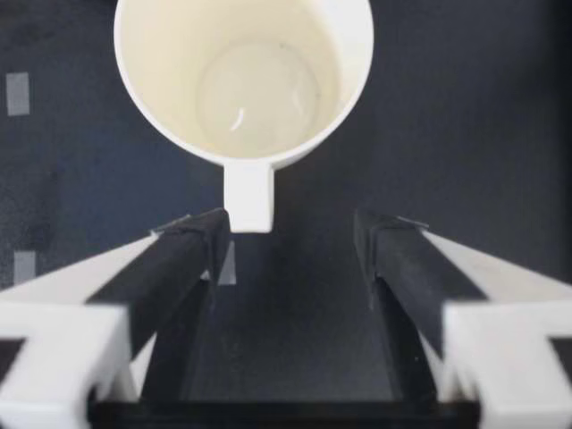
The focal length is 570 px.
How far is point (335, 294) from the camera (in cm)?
25.7
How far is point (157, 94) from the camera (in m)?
0.203
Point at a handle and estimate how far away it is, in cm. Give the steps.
Location: (248, 179)
Edge pixels: (249, 161), (249, 231)
Apparent span = 231 - 161 = 70 px
Actual span ≈ 2.4 cm
Distance from the camera = focal length · actual span / apparent span = 570 · 2.4 / 70 = 19.5 cm
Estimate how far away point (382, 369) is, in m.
0.256
